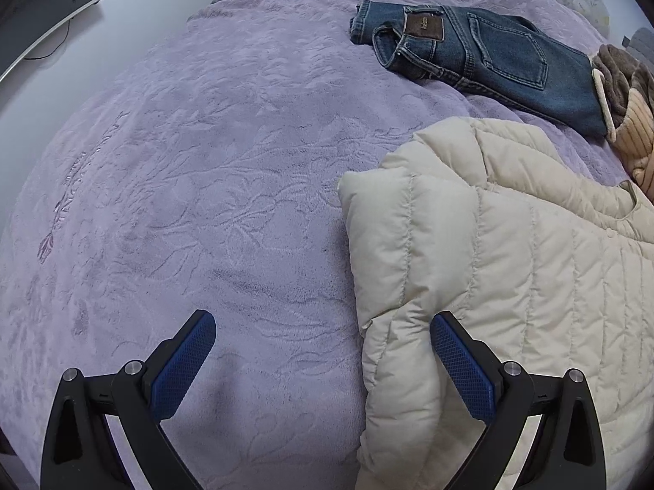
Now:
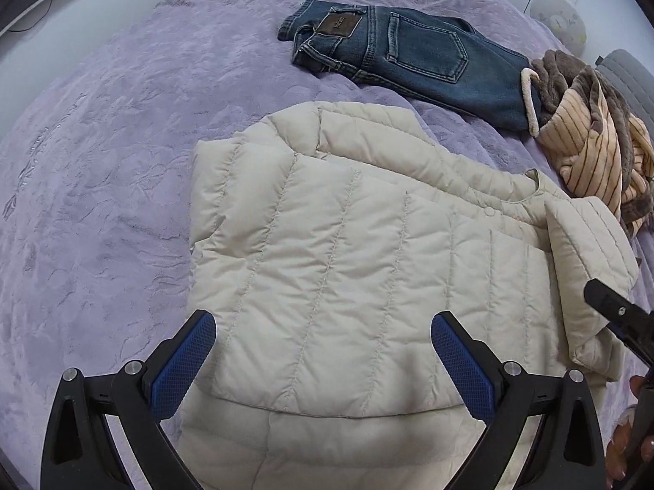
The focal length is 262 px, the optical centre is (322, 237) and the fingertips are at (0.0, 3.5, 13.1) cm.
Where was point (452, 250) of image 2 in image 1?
[603, 279]
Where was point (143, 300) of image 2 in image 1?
[276, 386]
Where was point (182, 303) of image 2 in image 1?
[335, 387]
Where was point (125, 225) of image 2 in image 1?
[227, 283]
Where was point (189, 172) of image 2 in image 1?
[314, 207]
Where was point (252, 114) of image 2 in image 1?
[375, 129]
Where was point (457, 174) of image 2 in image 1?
[586, 196]
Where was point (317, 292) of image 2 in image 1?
[520, 355]
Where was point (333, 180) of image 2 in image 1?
[520, 221]
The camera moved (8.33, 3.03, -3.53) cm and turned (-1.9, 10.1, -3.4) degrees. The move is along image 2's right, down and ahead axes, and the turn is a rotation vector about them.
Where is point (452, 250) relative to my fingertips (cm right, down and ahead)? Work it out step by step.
In image 1: (603, 279)
Lens distortion: too large to triangulate
Depth ≈ 15.8 cm
Right of the camera ≈ 8.6 cm
Down from the camera ≈ 0.8 cm
Offset = (right, down, depth) - fingertips = (8.6, 0.8, 15.8) - (0.0, 3.5, 13.1) = (8.6, -2.7, 2.7) cm
Would the fingertips close on that exact spot? no
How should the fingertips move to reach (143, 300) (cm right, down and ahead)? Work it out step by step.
In image 1: (276, 386)
Lens distortion: too large to triangulate
Depth ≈ 16.3 cm
Right of the camera ≈ -13.8 cm
Down from the camera ≈ 4.8 cm
Offset = (right, down, depth) - fingertips = (-13.8, 4.8, 16.3) - (0.0, 3.5, 13.1) = (-13.8, 1.3, 3.2) cm
Would the fingertips close on that exact spot? no
